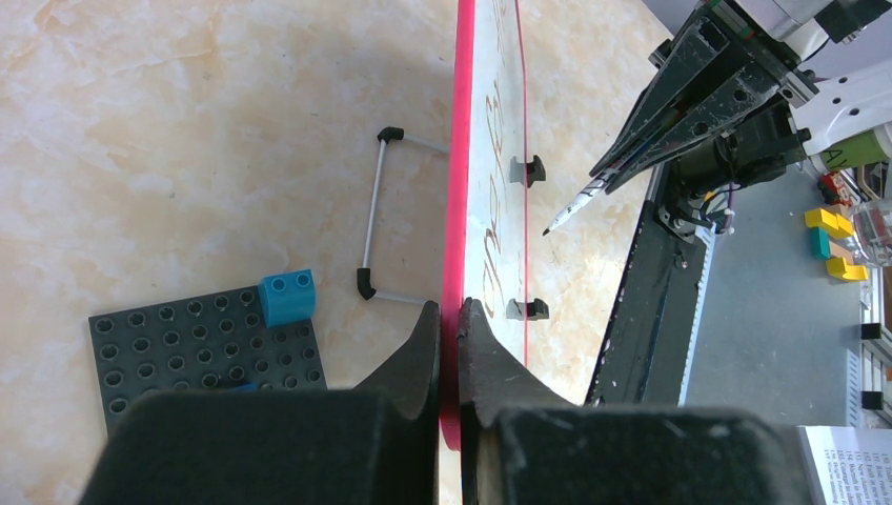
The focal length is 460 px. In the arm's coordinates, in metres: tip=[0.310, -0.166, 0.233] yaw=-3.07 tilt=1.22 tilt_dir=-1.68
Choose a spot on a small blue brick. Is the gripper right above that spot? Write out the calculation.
Small blue brick: at (287, 297)
Where the gripper would land: (323, 359)
Offset right in the picture ≈ -0.035 m
Offset up in the picture ≈ 0.036 m
Picture right, in the arm's axes = (cos(yaw), sin(yaw)) = (cos(-3.07), sin(-3.07)) = (-0.997, -0.072)
Picture up, in the arm's axes = (-sin(yaw), cos(yaw)) = (0.072, -0.997)
Move = offset right · picture right + offset up · picture up = -0.035 · (-0.997, -0.072) + 0.036 · (0.072, -0.997) = (0.037, -0.033) m
Goal = tip + move = (0.310, -0.166) + (0.037, -0.033) = (0.347, -0.199) m
Distance to move = √(0.037² + (-0.033)²) = 0.050 m
Lined up (within 0.02 m)? 0.050 ≥ 0.02, so no
